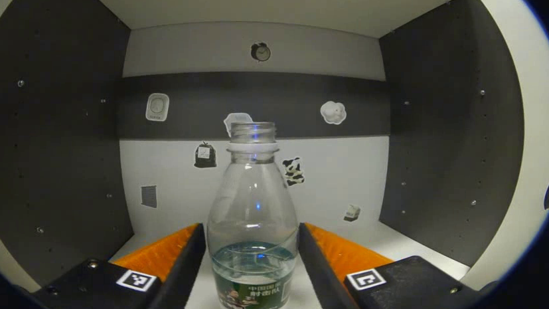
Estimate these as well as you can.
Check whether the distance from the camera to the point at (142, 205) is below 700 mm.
yes
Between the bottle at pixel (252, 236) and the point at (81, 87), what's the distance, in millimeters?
276
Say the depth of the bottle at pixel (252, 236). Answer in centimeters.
11.8
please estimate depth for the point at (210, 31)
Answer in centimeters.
28.6
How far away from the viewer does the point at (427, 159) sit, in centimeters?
29.0
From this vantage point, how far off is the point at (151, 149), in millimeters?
299
